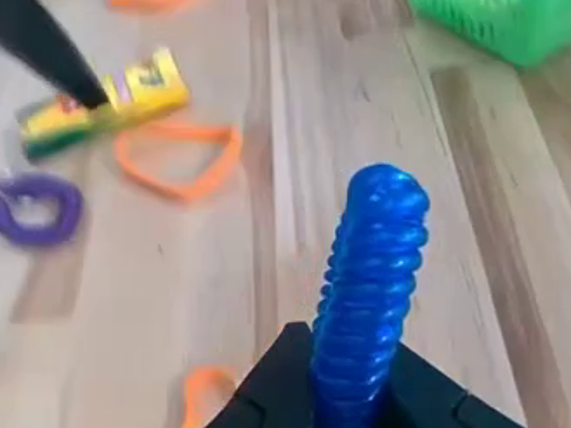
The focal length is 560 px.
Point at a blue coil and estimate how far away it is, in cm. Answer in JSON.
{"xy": [379, 233], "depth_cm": 7.4}
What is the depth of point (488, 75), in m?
0.30
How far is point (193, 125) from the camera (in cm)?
31.2
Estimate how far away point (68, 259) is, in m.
0.27
